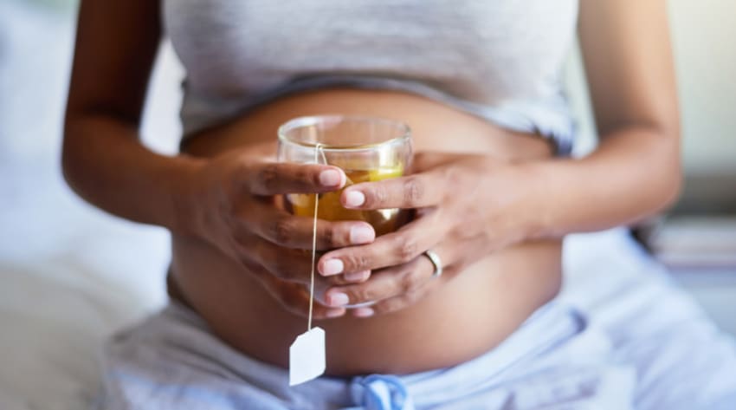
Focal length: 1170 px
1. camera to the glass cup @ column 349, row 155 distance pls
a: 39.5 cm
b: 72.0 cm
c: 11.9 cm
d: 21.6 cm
b
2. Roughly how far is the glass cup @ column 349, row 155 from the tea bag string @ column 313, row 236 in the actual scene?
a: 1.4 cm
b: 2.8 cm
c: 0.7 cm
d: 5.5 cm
d
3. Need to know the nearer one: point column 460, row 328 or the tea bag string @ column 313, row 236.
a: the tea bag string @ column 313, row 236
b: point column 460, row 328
a
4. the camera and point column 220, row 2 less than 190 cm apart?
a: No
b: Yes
b
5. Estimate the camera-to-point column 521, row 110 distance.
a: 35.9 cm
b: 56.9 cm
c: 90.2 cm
c
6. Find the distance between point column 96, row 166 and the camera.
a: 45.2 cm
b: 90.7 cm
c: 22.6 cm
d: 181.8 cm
b
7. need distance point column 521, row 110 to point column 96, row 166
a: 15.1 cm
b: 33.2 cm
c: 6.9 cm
b
